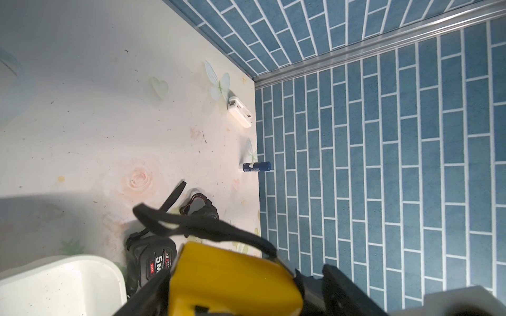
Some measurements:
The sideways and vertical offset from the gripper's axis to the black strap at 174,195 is 14cm to the left and 10cm down.
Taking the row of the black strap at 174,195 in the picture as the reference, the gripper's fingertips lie below it.
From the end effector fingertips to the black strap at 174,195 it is 27cm.
